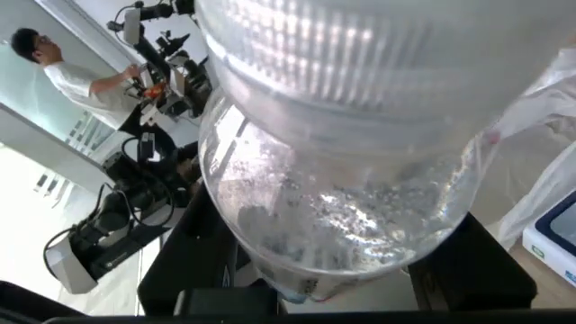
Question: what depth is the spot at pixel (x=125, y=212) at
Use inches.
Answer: 25.4 inches

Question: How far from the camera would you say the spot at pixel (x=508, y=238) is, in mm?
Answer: 424 millimeters

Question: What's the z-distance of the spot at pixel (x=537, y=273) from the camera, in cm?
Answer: 41.9 centimeters

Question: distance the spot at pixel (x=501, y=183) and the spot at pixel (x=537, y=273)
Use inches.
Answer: 6.6 inches

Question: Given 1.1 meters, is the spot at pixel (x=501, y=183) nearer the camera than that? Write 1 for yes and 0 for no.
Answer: 1

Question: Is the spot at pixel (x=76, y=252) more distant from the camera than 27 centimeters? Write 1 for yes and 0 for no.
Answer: 1

